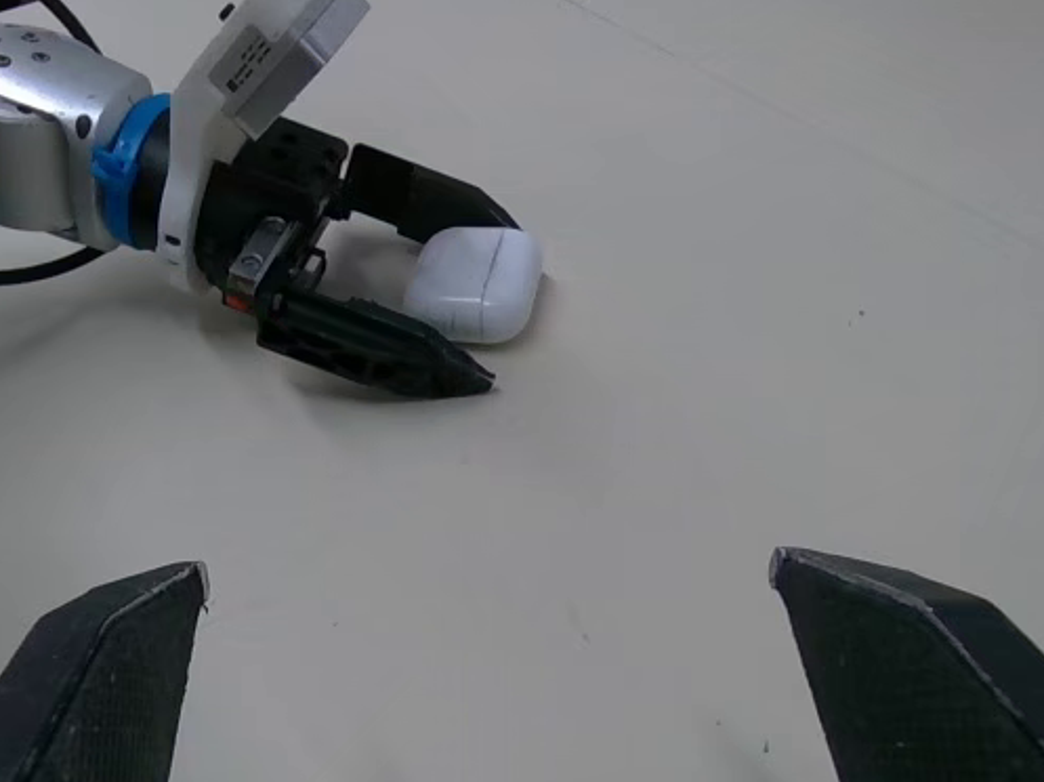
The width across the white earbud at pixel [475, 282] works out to 4.1 cm.
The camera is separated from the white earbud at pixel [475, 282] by 27.7 cm.
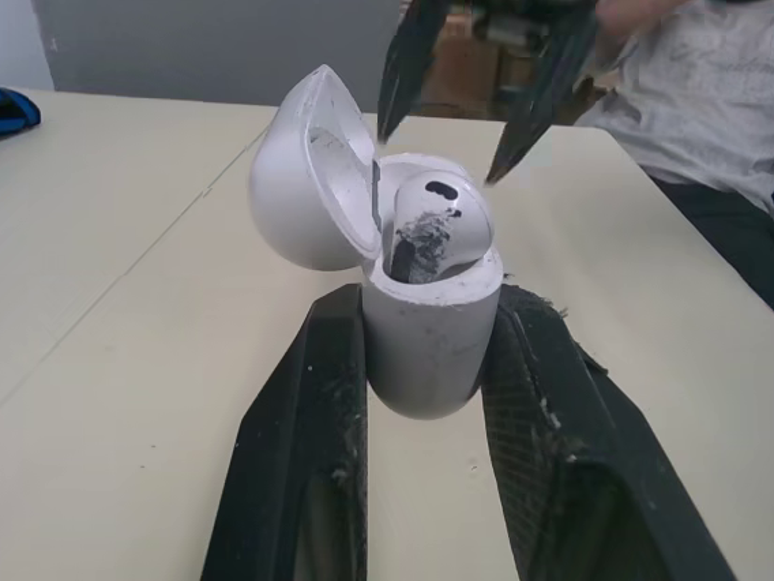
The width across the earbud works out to 1.3 cm.
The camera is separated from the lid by 7.0 cm.
